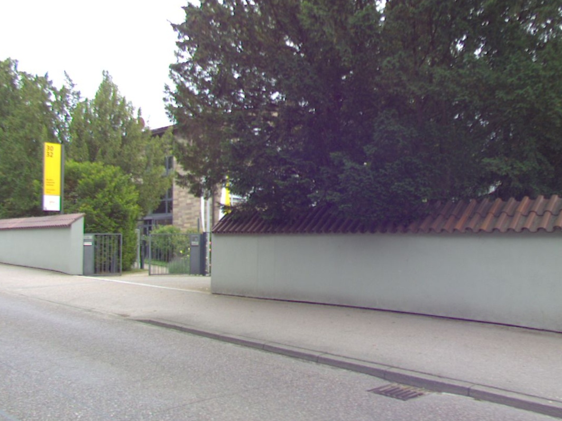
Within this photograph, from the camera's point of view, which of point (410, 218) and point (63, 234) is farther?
point (63, 234)

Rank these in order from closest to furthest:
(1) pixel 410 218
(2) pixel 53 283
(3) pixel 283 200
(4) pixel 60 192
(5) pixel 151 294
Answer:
1. (1) pixel 410 218
2. (3) pixel 283 200
3. (5) pixel 151 294
4. (2) pixel 53 283
5. (4) pixel 60 192

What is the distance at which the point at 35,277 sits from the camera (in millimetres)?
19747

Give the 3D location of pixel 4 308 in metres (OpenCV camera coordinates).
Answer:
(-5.68, 1.98, 11.60)

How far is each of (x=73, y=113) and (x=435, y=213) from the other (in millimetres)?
24325

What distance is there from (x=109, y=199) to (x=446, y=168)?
56.5 feet

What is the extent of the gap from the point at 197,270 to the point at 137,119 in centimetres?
946

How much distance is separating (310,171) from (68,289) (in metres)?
9.24

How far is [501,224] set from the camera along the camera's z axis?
7746mm

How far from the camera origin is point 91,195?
2232 centimetres

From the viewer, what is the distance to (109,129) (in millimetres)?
25602

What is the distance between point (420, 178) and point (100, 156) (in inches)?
732

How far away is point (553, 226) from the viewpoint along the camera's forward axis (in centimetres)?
719

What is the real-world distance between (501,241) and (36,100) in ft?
84.5

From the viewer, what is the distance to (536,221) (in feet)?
24.4

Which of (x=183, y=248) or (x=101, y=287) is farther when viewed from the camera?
(x=183, y=248)

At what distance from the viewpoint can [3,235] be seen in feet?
82.2

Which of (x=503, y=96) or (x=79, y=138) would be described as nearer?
(x=503, y=96)

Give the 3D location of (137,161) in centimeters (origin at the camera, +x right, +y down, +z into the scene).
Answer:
(-660, -221, 2545)

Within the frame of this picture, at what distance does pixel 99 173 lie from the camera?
23.1m

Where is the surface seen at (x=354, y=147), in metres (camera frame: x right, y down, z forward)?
(1.33, -1.10, 9.37)

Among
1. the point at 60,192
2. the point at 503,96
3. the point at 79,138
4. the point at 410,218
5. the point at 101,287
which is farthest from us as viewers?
the point at 79,138

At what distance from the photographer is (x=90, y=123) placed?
26693 millimetres
